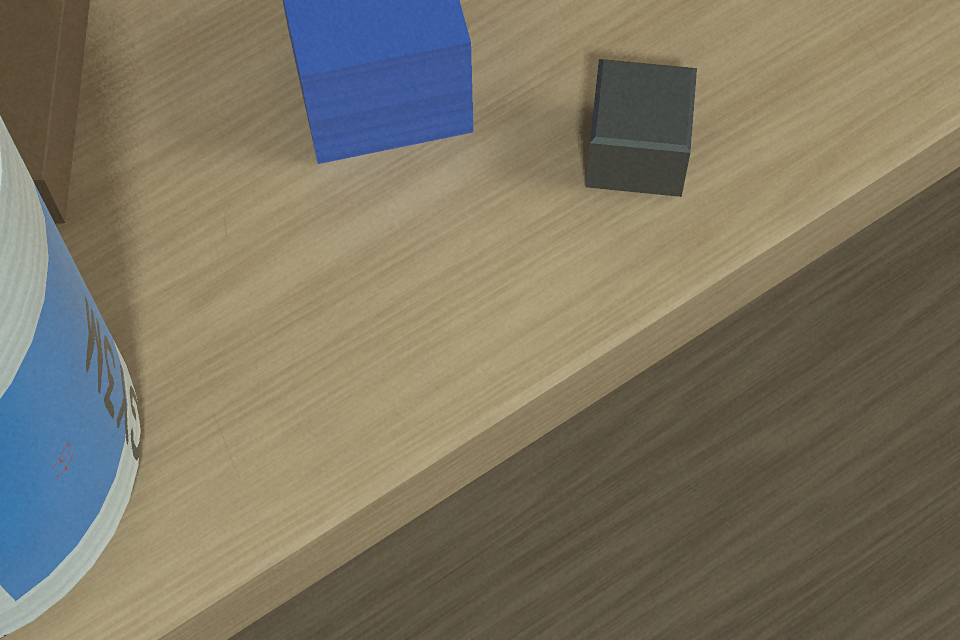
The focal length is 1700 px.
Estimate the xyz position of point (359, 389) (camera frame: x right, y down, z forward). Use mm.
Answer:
(-25, 15, 356)

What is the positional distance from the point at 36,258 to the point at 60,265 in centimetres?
1.8

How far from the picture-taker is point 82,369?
0.297 metres

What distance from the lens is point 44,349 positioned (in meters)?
0.276

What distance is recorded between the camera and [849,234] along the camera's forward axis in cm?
39.9

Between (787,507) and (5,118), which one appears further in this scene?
(787,507)

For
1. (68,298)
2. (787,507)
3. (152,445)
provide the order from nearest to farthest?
1. (68,298)
2. (152,445)
3. (787,507)

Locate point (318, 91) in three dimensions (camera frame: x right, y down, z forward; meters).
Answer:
(-0.034, -0.047, 0.353)

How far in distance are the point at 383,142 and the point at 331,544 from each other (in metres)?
0.090

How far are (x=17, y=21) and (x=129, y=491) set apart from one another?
0.109 m

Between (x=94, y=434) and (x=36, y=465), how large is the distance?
0.072 feet

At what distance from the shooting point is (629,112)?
35.9 centimetres

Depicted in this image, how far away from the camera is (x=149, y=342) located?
1.185 ft

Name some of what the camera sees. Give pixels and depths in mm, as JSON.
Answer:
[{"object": "block", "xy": [641, 127], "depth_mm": 357}]

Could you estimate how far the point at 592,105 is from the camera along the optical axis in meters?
0.385

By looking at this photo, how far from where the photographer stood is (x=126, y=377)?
0.339 meters

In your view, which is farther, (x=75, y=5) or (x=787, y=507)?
(x=787, y=507)

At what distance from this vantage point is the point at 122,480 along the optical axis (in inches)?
13.10
